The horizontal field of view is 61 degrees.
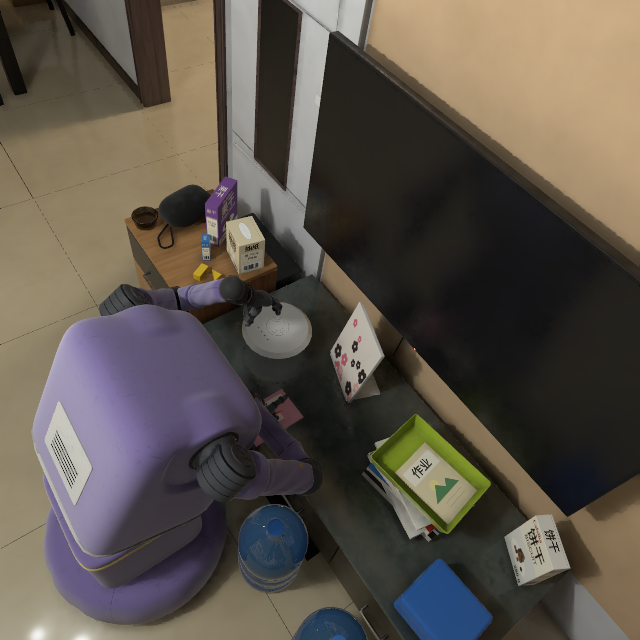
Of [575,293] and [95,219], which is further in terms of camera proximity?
[95,219]

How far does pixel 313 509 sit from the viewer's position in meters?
1.708

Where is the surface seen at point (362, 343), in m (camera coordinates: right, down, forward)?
(0.139, 0.077, 1.764)

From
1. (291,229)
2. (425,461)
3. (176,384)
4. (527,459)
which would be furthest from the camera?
(291,229)

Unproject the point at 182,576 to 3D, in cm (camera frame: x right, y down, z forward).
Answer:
(-41.7, 77.7, 163.0)

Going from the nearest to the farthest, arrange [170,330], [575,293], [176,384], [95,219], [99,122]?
[575,293], [176,384], [170,330], [95,219], [99,122]

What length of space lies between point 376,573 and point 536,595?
1.561 feet

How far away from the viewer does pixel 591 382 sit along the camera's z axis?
1116 mm

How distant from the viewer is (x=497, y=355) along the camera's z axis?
1.317m

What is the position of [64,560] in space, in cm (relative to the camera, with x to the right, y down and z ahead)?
(-76.5, 72.0, 161.0)

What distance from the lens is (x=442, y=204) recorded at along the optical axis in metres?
1.255

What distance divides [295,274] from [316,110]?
2.321 ft

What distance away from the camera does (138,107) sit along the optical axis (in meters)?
3.306

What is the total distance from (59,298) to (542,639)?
2.325 meters

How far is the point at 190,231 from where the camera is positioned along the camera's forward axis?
6.889 feet

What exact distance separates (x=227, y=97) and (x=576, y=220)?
1.839 meters

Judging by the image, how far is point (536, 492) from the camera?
165.1 centimetres

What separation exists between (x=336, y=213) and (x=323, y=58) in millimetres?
450

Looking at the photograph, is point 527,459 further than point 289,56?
No

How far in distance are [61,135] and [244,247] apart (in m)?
1.854

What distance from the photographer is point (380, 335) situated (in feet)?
6.633

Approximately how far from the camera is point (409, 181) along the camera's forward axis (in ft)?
4.315

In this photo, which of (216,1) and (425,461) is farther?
(216,1)
